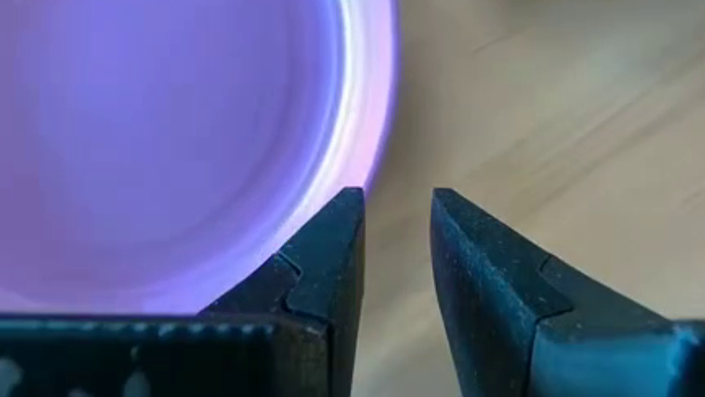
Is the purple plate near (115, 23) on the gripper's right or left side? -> Left.
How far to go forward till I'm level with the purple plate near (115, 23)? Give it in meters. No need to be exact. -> About 0.08 m along the axis.
